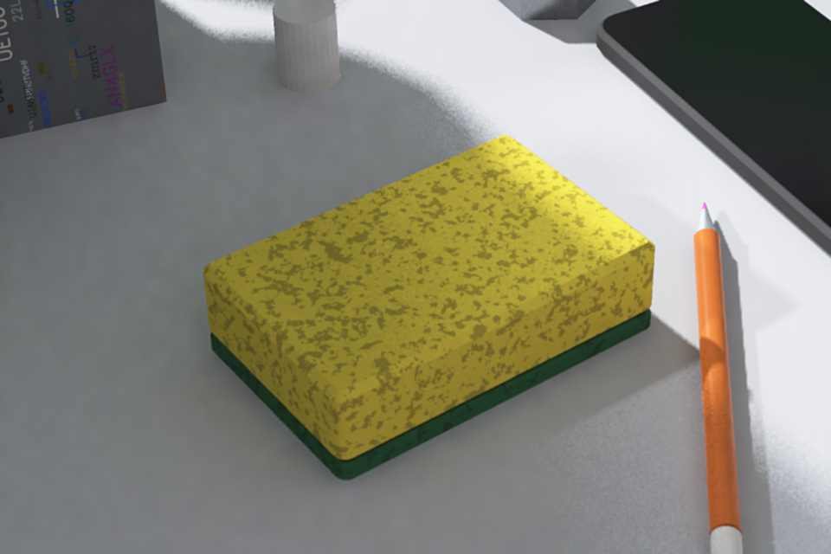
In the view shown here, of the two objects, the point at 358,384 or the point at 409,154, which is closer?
the point at 358,384

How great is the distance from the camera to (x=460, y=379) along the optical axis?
0.50 m

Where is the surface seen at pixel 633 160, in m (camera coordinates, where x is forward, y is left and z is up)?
(0.599, -0.065, 0.035)

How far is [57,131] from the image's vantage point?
0.62 metres

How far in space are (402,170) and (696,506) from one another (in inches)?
6.25

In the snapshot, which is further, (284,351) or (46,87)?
(46,87)

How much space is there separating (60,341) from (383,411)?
4.06 inches

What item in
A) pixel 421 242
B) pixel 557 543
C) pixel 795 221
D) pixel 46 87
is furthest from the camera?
pixel 46 87

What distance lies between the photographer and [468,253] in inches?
20.43

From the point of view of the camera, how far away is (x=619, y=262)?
0.52 m

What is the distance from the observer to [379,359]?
48.7cm

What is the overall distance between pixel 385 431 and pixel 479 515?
0.102 feet

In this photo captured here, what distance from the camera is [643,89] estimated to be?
626mm

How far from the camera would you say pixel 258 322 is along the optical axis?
1.645 ft

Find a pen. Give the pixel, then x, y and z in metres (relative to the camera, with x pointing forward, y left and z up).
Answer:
(716, 392), at (0.507, -0.076, -0.029)

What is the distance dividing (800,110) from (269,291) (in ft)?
0.61

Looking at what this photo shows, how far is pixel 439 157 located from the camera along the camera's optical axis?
23.73 inches

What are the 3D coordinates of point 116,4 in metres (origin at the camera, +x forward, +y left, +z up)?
(0.602, 0.090, 0.082)
